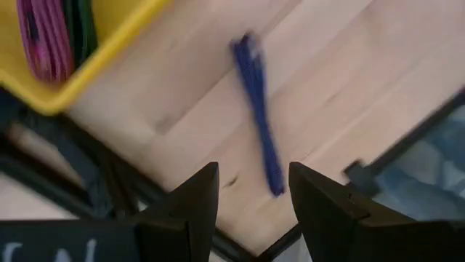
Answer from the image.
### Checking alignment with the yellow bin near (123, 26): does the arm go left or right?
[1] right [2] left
[2]

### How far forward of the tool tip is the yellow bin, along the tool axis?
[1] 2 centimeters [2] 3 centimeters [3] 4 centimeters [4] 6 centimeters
[4]

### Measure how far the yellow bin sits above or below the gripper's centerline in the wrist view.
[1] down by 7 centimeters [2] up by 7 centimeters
[2]

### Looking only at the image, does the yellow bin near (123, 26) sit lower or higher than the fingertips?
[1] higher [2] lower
[1]

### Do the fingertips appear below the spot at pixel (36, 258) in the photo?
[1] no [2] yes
[1]

